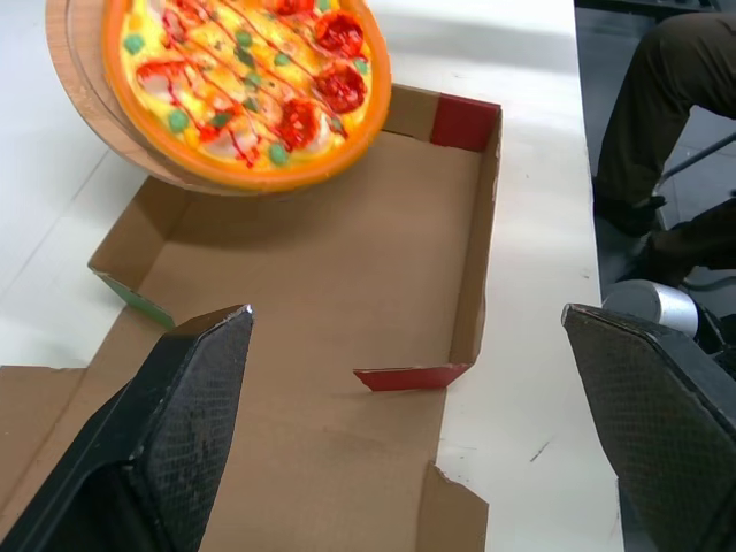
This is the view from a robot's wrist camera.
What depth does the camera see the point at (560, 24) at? 50 cm
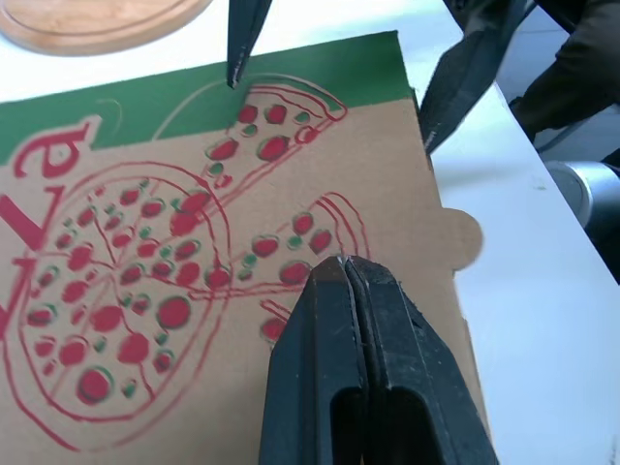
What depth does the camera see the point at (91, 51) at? 30 cm
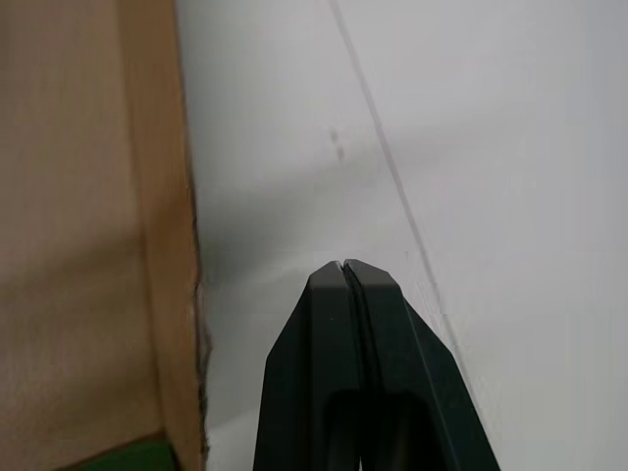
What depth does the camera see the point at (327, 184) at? 16 cm
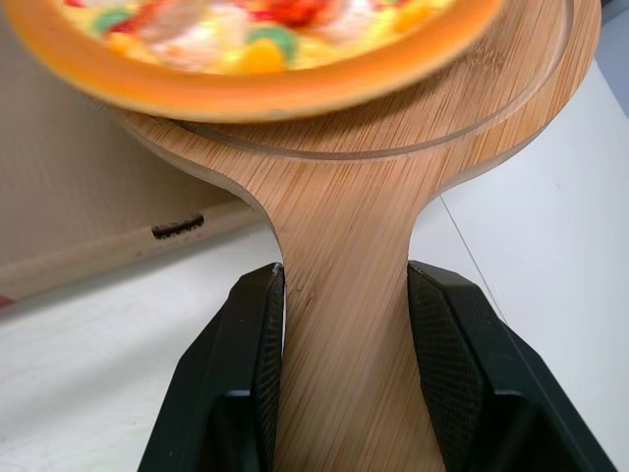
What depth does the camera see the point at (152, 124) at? 11 cm
